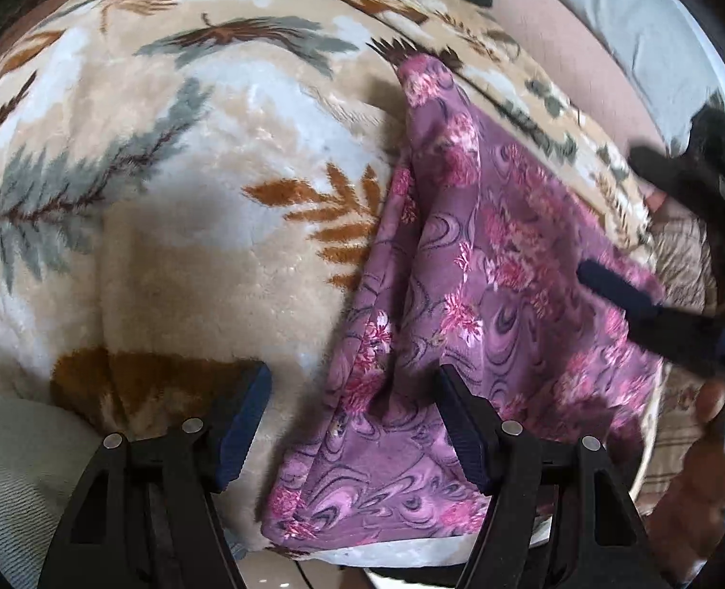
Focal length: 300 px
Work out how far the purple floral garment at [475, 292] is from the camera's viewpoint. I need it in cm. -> 13.0 centimetres
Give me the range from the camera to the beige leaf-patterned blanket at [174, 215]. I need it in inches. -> 4.0 inches
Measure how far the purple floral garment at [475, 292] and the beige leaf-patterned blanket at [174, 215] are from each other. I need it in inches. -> 5.4 inches
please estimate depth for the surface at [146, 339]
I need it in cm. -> 9.1 centimetres
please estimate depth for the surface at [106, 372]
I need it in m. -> 0.082 metres
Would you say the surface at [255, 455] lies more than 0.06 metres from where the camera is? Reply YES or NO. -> YES
